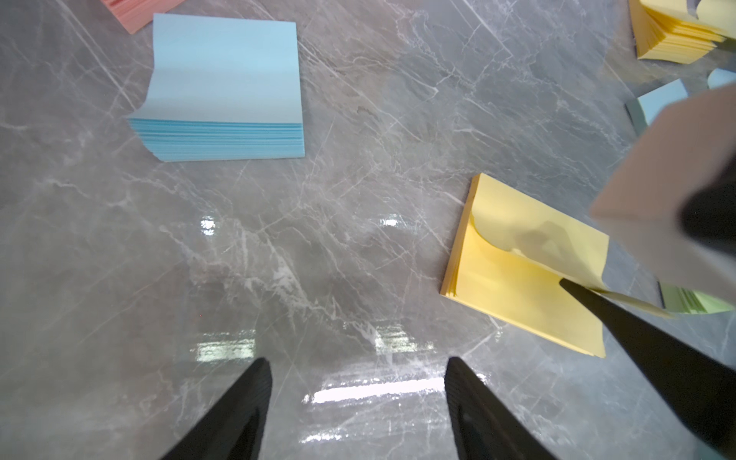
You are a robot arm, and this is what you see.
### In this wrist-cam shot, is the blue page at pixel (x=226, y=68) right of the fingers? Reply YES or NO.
NO

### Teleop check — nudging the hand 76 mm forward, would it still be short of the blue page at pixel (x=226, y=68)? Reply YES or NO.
YES

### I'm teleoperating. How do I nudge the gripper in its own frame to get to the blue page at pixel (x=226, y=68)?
75 mm left, 97 mm up and 104 mm forward

